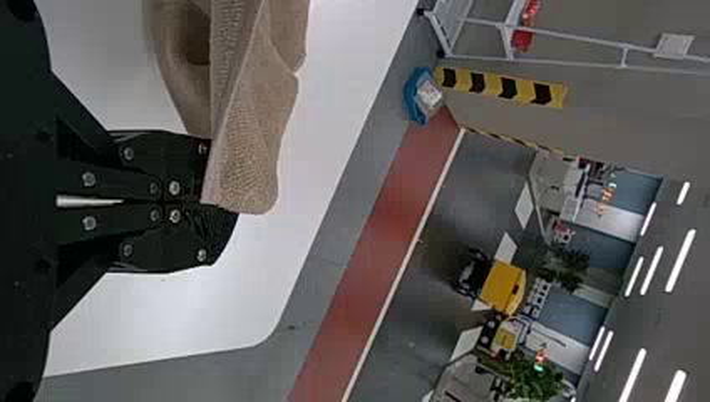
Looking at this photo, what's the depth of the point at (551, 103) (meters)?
That's 1.98 m.

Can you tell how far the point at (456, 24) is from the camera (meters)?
It's about 2.22 m away.

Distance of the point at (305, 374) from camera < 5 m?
Yes

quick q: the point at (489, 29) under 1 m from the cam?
No

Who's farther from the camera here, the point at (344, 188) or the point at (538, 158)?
It would be the point at (538, 158).

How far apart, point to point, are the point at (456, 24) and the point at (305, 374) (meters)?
Roughly 2.41 m.

